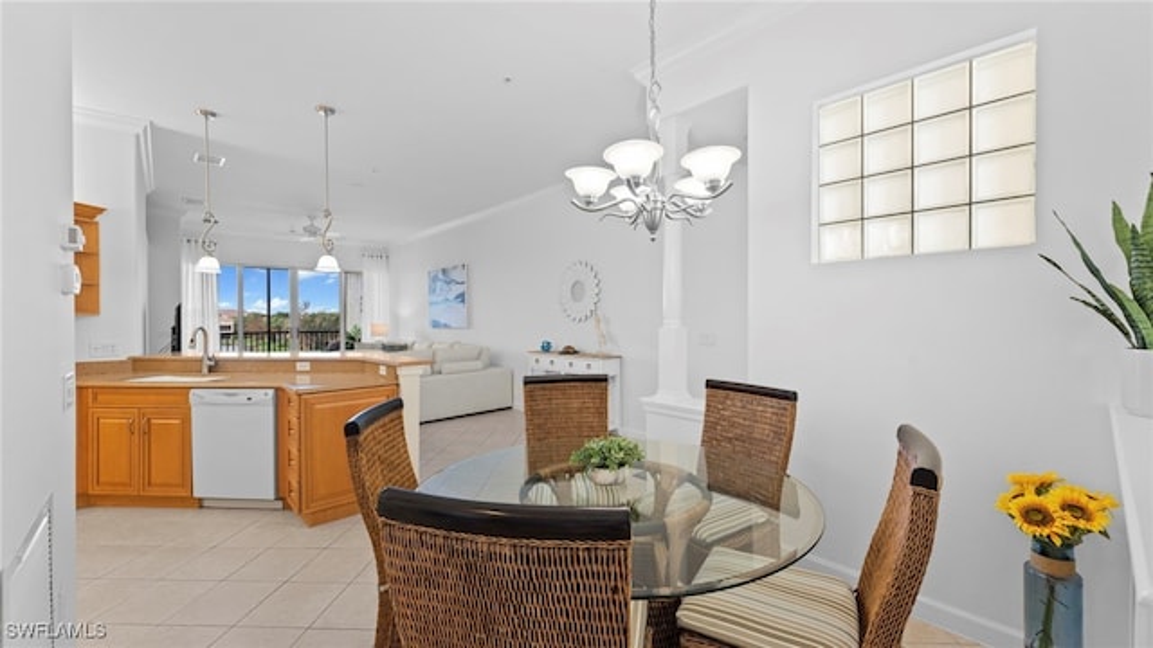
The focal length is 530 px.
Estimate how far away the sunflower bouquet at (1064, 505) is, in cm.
159.0
